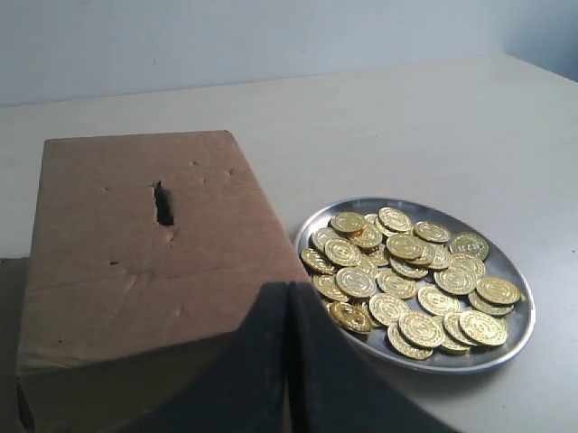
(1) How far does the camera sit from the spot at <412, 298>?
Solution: 14.8 in.
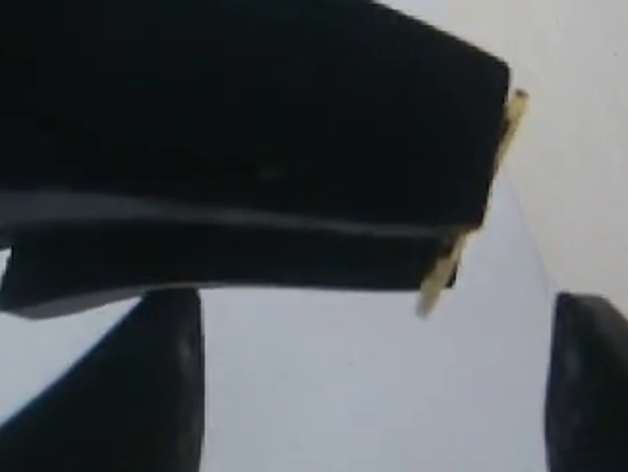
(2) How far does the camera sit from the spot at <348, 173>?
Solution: 4.5 in.
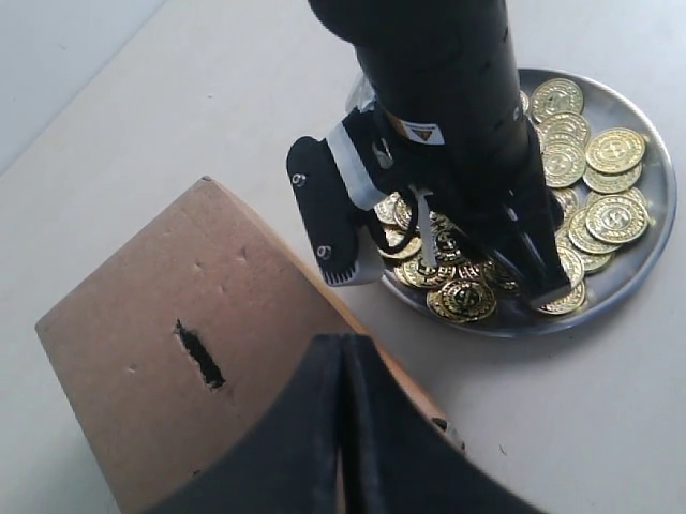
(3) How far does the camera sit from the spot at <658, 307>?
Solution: 12.2 in.
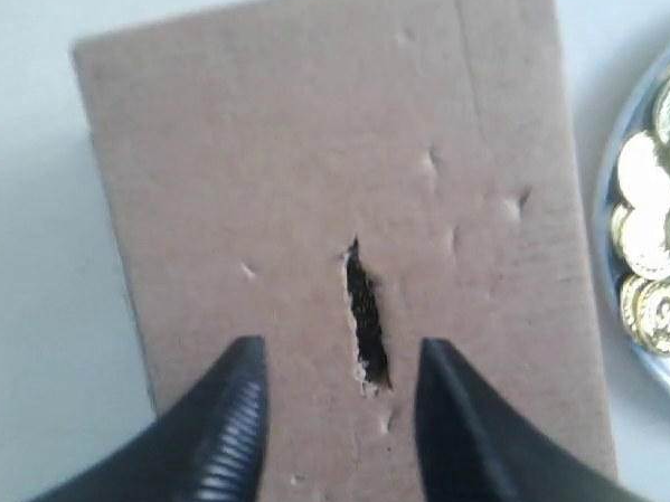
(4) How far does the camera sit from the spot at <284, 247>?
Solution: 6.4 in.
